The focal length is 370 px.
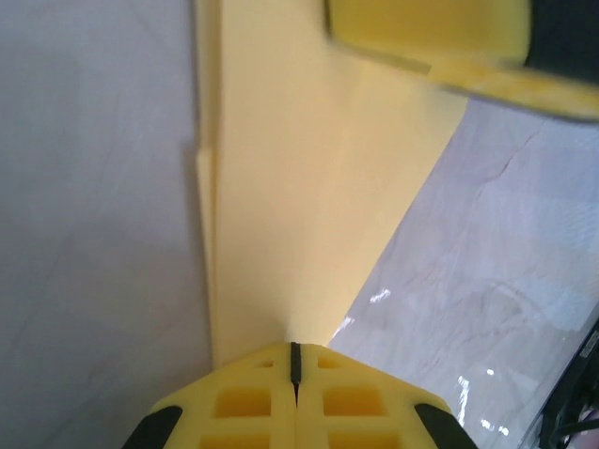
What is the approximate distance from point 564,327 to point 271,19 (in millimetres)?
339

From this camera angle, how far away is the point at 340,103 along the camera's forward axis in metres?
0.088

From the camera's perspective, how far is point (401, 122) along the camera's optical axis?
104 millimetres

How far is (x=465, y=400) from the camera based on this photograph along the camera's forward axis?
18.7cm

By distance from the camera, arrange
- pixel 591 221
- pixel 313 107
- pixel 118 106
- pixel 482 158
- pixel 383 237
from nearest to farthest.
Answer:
pixel 118 106 → pixel 313 107 → pixel 383 237 → pixel 482 158 → pixel 591 221

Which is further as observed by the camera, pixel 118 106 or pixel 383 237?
pixel 383 237

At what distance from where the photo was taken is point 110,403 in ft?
0.220

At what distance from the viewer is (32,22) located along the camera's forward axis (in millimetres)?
49

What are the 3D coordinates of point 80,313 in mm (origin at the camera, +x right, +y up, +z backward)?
(-37, -15, -60)

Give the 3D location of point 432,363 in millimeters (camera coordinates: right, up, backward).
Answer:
(55, -58, -153)

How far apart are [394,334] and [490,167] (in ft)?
0.252

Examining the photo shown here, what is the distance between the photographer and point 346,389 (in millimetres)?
70

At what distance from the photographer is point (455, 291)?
15.1cm

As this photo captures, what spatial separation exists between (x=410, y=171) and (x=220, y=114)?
6.5 centimetres

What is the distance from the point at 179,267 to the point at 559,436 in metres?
0.393

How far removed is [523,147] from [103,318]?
17.4 centimetres

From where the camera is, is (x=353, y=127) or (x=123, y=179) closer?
(x=123, y=179)

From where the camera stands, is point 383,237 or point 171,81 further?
point 383,237

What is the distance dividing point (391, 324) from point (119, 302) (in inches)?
3.51

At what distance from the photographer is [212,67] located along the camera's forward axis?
0.216ft

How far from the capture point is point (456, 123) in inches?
4.84

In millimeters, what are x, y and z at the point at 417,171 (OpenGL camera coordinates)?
(37, 16, -115)

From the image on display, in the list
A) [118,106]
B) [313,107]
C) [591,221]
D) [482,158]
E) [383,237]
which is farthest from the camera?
[591,221]
